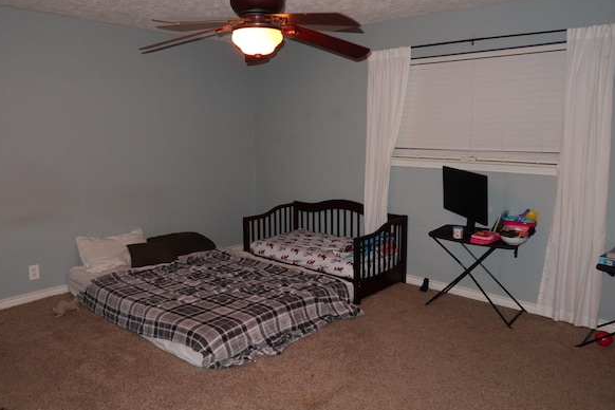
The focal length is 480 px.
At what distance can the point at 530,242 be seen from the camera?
383 cm

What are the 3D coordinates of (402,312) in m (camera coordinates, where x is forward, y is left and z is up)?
(3.87, -0.75, -0.85)

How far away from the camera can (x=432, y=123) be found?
14.0 feet

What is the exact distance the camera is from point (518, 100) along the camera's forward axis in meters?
3.79

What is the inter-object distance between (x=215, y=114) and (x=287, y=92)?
0.83 metres

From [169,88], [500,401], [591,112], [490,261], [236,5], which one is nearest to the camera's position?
[236,5]

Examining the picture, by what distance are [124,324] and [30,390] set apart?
30.7 inches

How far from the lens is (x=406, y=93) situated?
14.3ft

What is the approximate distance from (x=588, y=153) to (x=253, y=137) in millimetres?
3487

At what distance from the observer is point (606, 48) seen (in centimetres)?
326

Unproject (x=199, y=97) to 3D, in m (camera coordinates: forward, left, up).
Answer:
(5.11, 1.15, 1.14)

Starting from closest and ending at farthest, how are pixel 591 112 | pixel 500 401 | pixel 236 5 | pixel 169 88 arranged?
1. pixel 236 5
2. pixel 500 401
3. pixel 591 112
4. pixel 169 88

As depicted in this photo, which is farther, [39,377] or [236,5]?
[39,377]

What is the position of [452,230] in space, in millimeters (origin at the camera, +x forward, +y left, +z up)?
(3905, -1165, -208)

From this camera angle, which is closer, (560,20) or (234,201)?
(560,20)

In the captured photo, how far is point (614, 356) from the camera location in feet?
10.3

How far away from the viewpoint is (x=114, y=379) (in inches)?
111

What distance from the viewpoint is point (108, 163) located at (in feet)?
14.6

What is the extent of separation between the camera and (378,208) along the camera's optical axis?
4514 millimetres

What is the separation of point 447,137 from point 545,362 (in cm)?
195

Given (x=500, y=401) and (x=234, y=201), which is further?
(x=234, y=201)

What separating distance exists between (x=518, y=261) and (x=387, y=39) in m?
2.25

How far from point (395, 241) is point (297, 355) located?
5.62 feet
